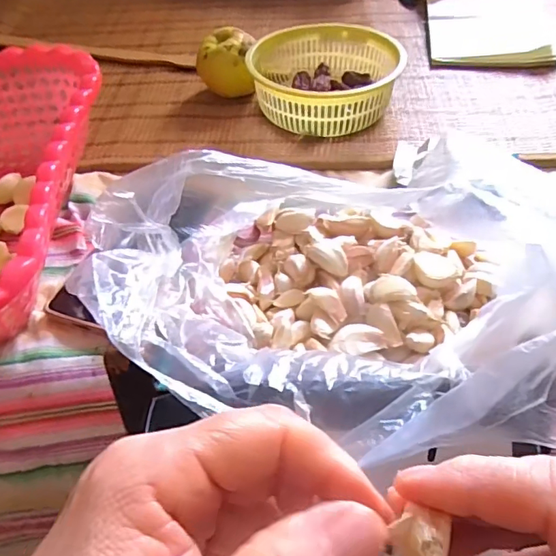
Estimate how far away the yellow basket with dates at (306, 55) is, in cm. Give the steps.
Opposite edges: (245, 63), (407, 63)
Real span: about 17.0 cm
Span in pixels = 407 - 245 = 162 px
Focal length: about 510 px
Depth = focal length * real span / span in pixels = 510 * 17.0 / 162 = 53.5 cm
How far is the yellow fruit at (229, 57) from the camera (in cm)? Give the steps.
Opposite edges: (226, 26), (226, 98)
Real span: about 7.5 cm
Span in pixels = 98 - 26 = 72 px
Depth = focal length * real span / span in pixels = 510 * 7.5 / 72 = 53.1 cm
